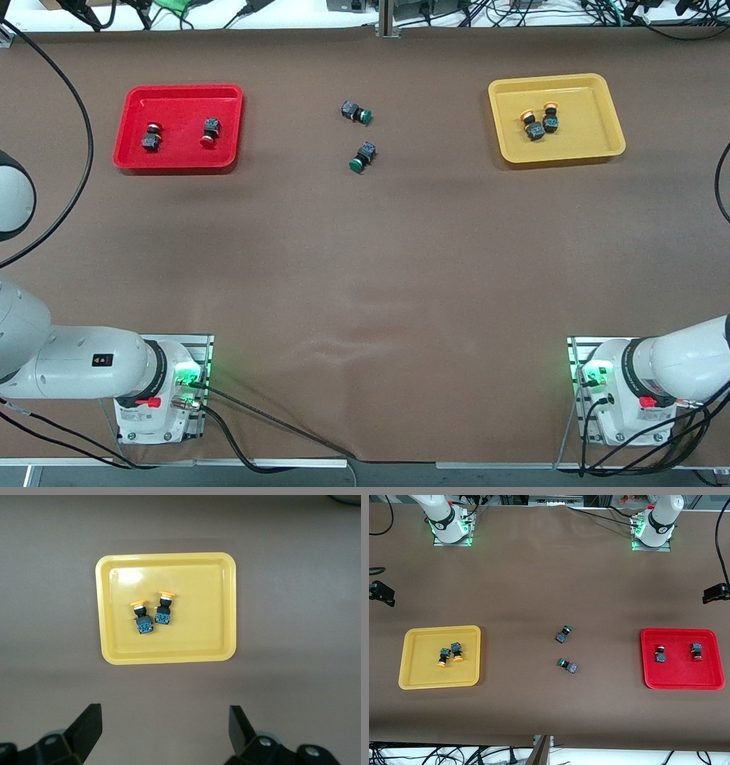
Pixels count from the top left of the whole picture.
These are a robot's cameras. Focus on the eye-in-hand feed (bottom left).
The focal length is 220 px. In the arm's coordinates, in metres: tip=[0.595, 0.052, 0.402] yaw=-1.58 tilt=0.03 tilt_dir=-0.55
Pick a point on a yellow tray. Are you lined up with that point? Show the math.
Yellow tray: pixel (192, 636)
Where the gripper would land: (174, 639)
Gap right in the image: about 0.047 m
Gap up in the image: about 0.007 m
Image right, in the arm's axes = (cos(yaw), sin(yaw)) = (cos(-1.58), sin(-1.58)) = (-0.009, -1.000)
Image up, in the arm's axes = (-sin(yaw), cos(yaw)) = (1.000, -0.009)
Move = gap right * image right + gap up * image up = 0.047 * (-0.009, -1.000) + 0.007 * (1.000, -0.009) = (0.007, -0.047) m
New position = tip + move = (0.595, 0.052) + (0.007, -0.047) = (0.602, 0.005) m
Length of the move = sqrt(0.007^2 + (-0.047)^2) = 0.048 m
Lined up (within 0.02 m)? 0.048 >= 0.02, so no
